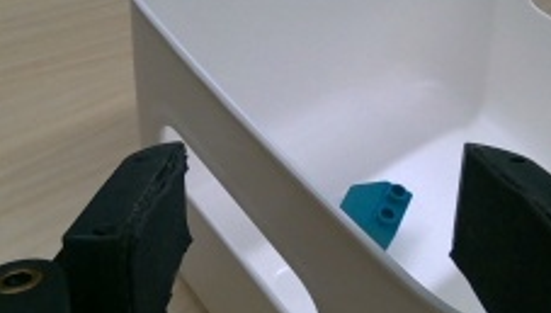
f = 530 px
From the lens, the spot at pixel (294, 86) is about 304 mm away.
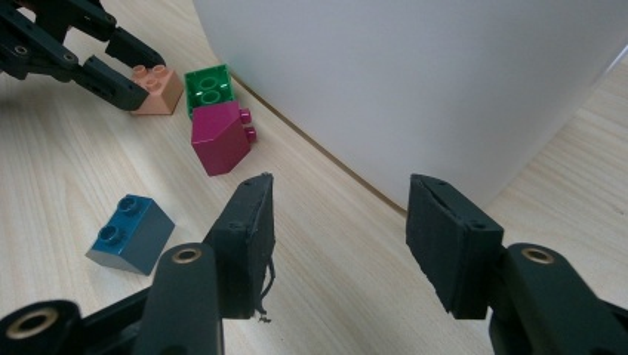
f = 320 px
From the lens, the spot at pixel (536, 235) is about 169 mm away.
